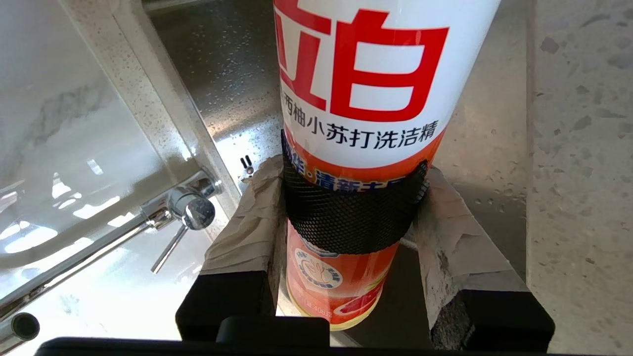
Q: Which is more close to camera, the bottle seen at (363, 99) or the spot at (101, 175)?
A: The bottle seen at (363, 99)
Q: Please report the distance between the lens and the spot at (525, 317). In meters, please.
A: 0.074 m
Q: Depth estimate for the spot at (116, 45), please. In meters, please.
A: 0.423 m
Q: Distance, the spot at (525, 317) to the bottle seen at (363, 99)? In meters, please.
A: 0.063 m
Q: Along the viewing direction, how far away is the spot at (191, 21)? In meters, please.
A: 0.387 m
